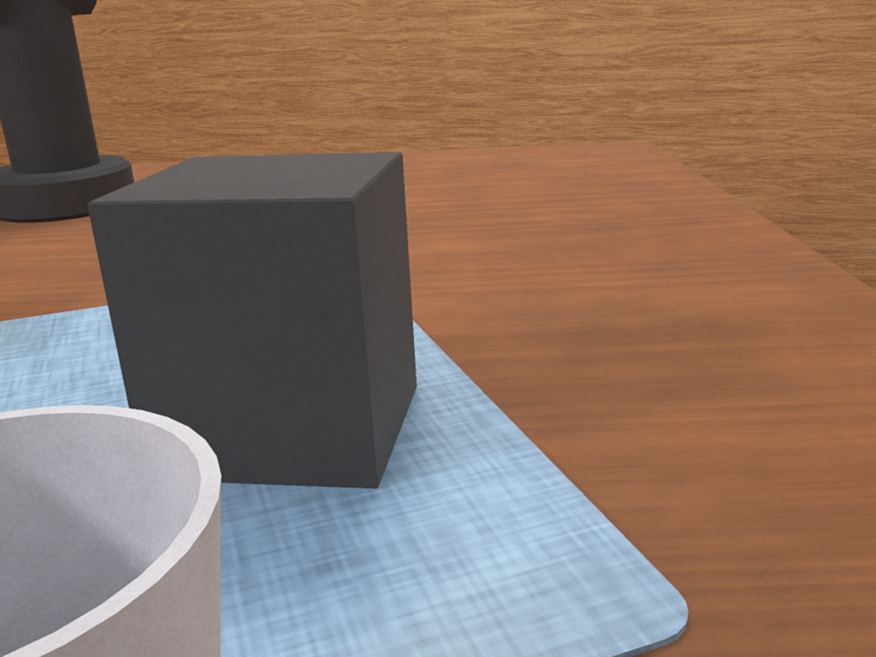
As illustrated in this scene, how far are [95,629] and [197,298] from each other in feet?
0.539

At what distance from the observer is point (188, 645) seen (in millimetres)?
118

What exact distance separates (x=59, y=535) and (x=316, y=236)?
0.368 feet

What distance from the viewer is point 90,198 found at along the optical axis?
0.669 meters

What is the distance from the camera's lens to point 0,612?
15.8 centimetres

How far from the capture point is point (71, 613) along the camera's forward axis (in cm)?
16.3

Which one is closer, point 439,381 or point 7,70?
point 439,381

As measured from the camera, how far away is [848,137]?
2630 millimetres

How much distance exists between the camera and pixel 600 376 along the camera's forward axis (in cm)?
34.8

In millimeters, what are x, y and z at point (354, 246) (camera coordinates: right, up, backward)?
(-24, 24, -241)

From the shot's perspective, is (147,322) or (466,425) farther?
(466,425)

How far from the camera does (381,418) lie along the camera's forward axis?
0.897ft

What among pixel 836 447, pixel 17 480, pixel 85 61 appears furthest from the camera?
pixel 85 61

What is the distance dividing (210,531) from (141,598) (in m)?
0.017

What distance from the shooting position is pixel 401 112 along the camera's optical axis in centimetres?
302.9

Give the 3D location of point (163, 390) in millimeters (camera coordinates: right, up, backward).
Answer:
(-89, -20, -268)

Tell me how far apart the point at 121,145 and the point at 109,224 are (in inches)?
137.12
